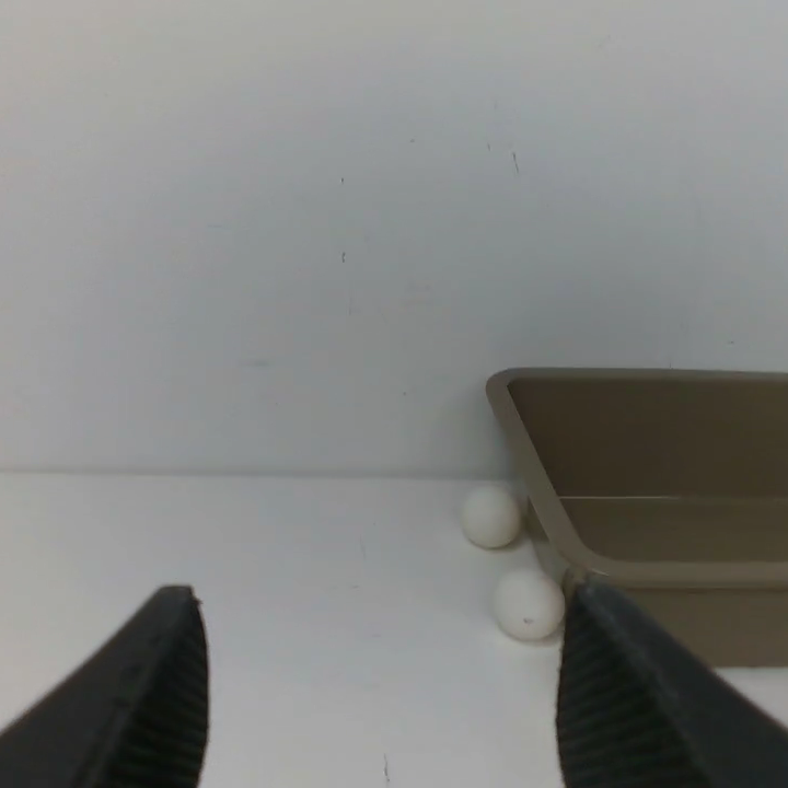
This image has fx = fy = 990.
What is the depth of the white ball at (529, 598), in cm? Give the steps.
Real size ~ 3.9 cm
Edge pixels: (529, 568), (529, 639)
Apparent size = 639 - 568 = 71 px
Depth = focal length * real size / apparent size = 990 * 3.9 / 71 = 54.4 cm
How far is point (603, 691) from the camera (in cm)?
10.2
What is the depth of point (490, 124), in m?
0.601
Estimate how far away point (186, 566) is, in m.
0.608
